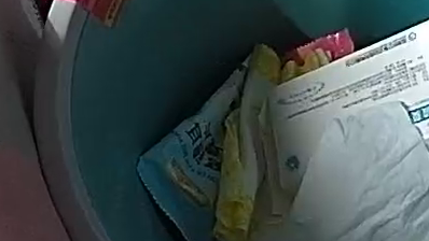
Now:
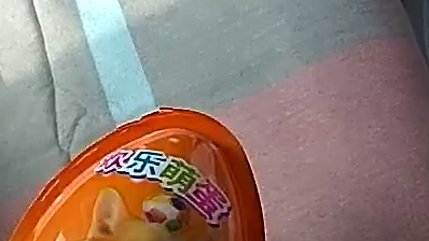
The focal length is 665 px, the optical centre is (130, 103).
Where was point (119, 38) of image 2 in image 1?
out of view
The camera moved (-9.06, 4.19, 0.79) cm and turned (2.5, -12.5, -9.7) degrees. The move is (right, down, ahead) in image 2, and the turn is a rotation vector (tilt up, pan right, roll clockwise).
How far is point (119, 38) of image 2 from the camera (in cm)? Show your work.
In image 1: out of view, so can't triangulate
Depth by eye ≈ 23.3 cm
